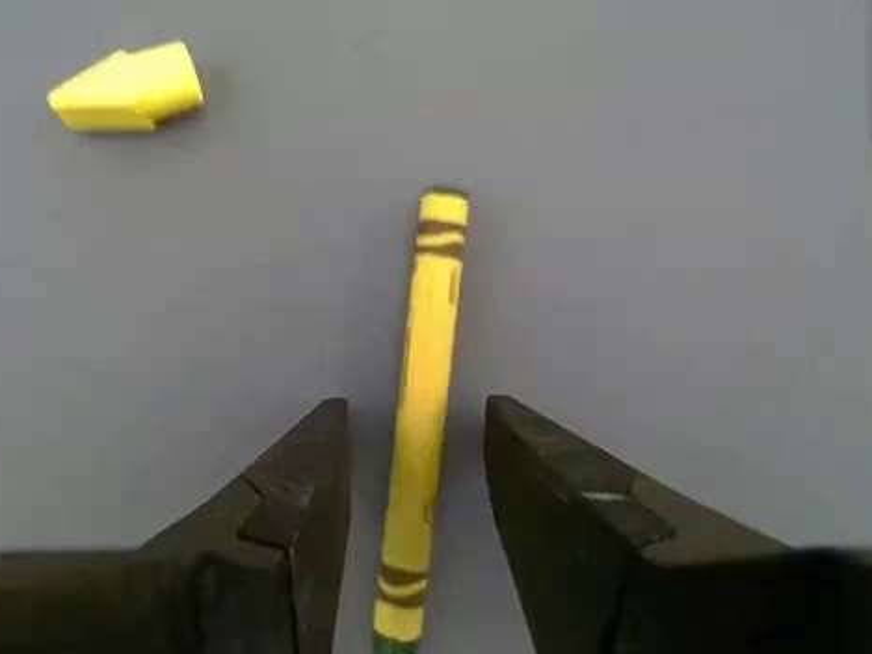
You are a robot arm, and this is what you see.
Input: Distance from the long yellow crayon at pixel (432,316) to the yellow stub at pixel (127,88), in mm? A rough figure will do.
Output: Somewhere around 66 mm.
Input: how long the yellow stub is, in mm? A rough figure will do.
Output: That's around 26 mm.
Input: How far from the camera would you say the yellow stub is, in mm? A rough figure will do.
Output: Estimated at 104 mm.
Input: Checking: how far is the long yellow crayon from my camera right now, in mm? A rough figure will do.
Output: Its depth is about 107 mm.
